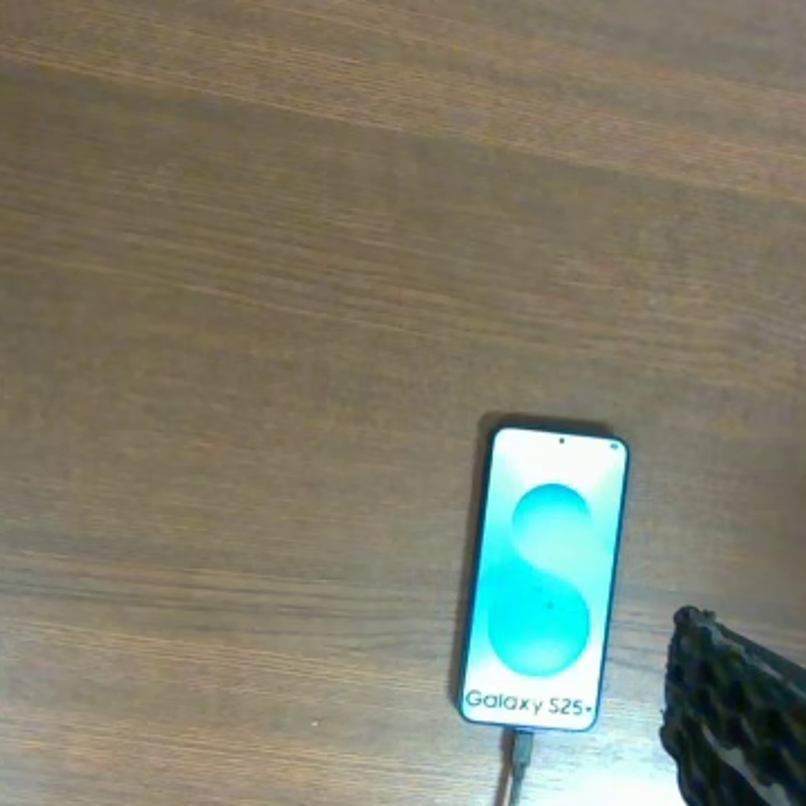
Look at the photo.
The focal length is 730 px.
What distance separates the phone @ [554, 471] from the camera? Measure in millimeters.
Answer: Roughly 381 mm.
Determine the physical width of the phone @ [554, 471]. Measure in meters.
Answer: Roughly 0.073 m.
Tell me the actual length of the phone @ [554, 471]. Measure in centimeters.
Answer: Roughly 15.9 cm.
